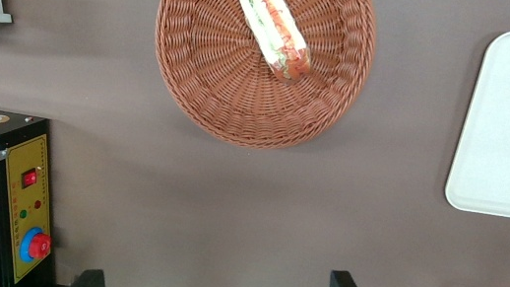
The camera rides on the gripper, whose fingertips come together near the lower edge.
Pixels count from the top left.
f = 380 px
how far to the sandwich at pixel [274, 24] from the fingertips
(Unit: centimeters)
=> Approx. 35.4 cm
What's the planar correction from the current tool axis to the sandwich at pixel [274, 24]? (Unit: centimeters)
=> Right by 4.4 cm / up by 15.5 cm
